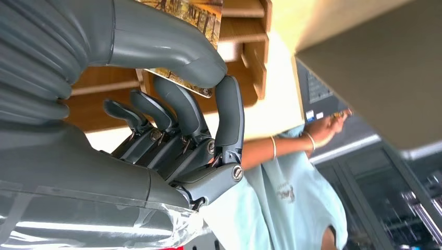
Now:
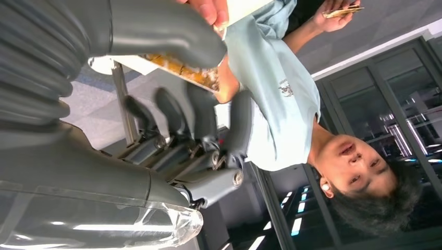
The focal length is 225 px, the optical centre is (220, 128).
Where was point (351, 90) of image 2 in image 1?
[367, 170]
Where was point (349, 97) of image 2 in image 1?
[366, 177]
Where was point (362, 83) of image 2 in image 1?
[379, 164]
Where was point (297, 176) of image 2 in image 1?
out of view
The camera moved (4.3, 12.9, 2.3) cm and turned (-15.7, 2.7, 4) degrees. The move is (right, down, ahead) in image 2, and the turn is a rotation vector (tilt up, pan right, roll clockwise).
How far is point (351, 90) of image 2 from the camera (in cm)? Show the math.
Match in image 1: (367, 170)
Lens distortion: small
With the camera's turn undone = (367, 170) rotated by (15.7, -2.7, -4) degrees = (352, 98)
Disparity in y = 98 - 90 = 8 px, too small to triangulate
Estimated depth ~ 336.7 cm
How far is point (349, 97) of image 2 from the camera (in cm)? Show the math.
Match in image 1: (366, 177)
Lens distortion: small
With the camera's turn undone = (366, 177) rotated by (15.7, -2.7, -4) degrees = (350, 105)
Disparity in y = 105 - 97 = 8 px, too small to triangulate
Estimated depth ~ 337.3 cm
